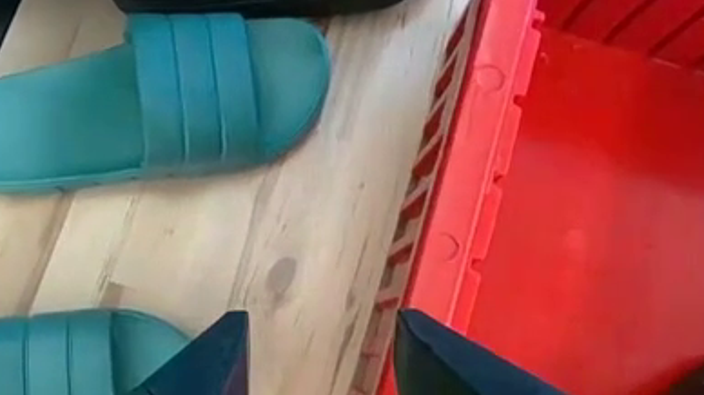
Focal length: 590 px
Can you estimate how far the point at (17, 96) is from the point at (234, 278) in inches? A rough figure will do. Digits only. 7
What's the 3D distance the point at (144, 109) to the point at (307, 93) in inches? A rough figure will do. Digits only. 4
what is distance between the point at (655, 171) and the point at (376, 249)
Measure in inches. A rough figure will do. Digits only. 8
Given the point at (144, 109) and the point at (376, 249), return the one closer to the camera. point at (144, 109)
